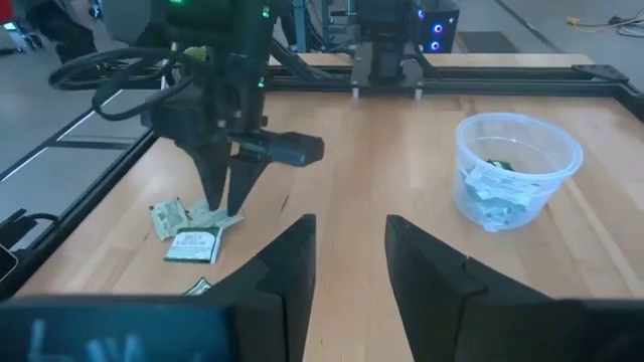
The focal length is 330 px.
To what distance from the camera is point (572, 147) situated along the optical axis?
0.951 feet

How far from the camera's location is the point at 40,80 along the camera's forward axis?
281.0 cm

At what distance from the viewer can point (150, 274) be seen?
1.033 ft

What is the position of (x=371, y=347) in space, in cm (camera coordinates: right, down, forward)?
(4.0, 13.0, 25.2)

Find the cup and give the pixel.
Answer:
(516, 168)

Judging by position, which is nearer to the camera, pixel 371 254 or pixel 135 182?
pixel 371 254

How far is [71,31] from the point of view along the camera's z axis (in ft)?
1.905

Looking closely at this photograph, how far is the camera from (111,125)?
7.002 feet

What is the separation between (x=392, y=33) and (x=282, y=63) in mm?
194

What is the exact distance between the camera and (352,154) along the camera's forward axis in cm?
44.6

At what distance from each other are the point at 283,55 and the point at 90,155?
182.1 centimetres

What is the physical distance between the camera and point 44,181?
1.714 metres

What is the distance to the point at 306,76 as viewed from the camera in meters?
0.593

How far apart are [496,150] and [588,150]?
0.174m

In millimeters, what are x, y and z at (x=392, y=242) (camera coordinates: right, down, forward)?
(22, 19, 98)

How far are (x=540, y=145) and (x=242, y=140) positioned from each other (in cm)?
29.2

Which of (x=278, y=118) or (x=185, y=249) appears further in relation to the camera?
(x=278, y=118)

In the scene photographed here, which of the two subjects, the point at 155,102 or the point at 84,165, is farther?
the point at 84,165
